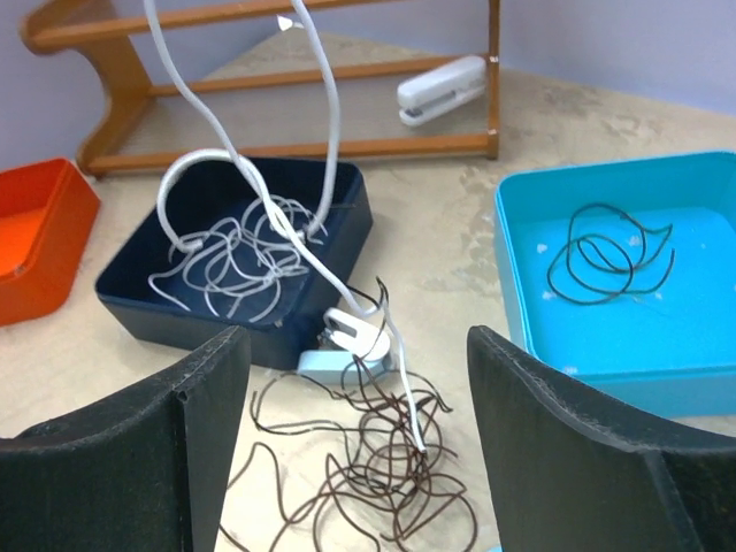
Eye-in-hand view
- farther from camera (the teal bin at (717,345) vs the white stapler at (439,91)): The white stapler
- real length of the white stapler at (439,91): 0.101 m
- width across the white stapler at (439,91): 0.045 m
